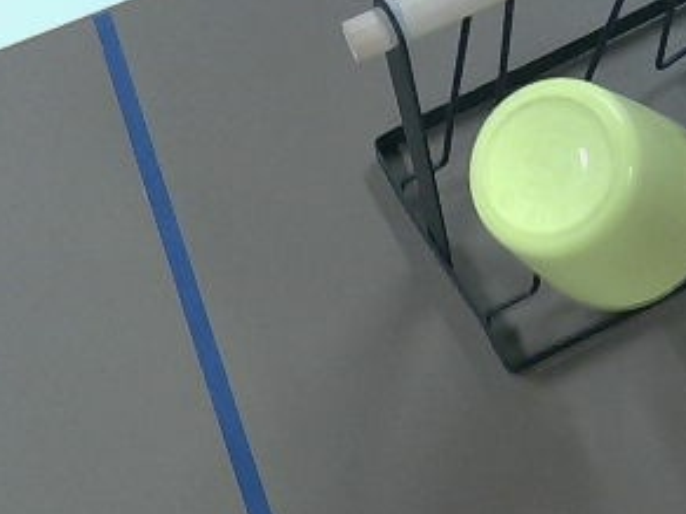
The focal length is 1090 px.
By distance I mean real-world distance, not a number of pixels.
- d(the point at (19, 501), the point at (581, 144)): 31 cm
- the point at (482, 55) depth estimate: 58 cm
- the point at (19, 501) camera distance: 50 cm
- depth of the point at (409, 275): 52 cm
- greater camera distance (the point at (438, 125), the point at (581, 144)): the point at (438, 125)
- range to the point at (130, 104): 60 cm
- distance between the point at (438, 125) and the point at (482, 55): 6 cm
